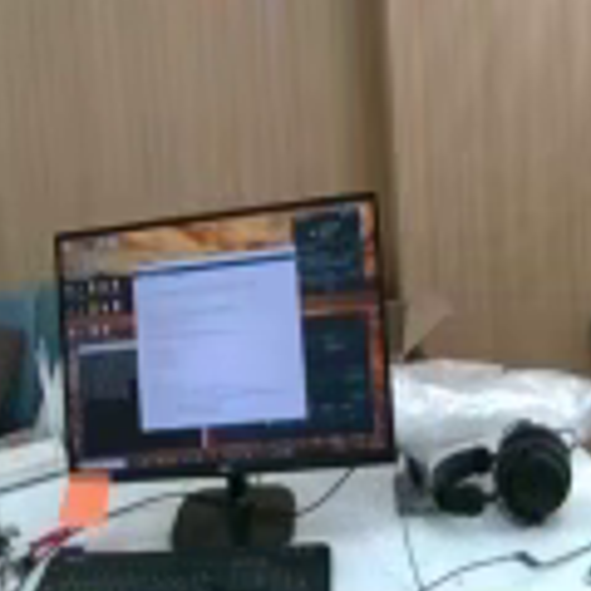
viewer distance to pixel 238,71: 258 cm
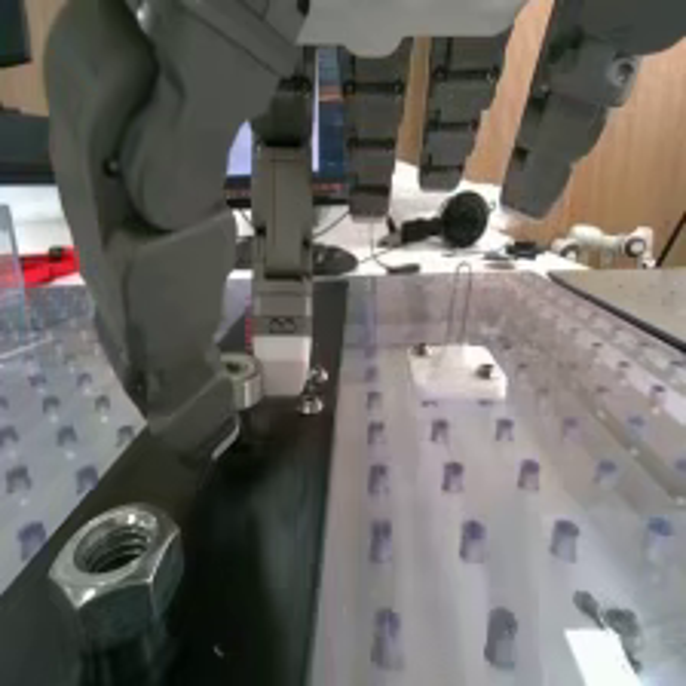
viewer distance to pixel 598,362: 21 cm
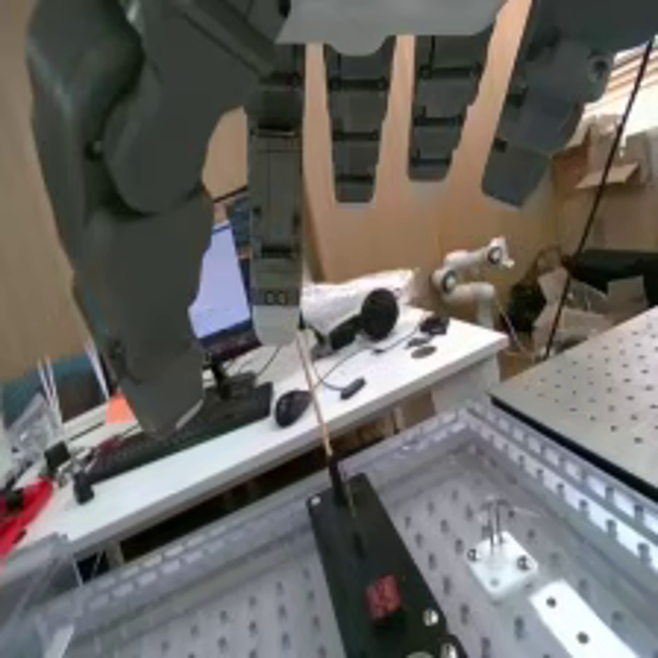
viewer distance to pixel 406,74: 262 cm
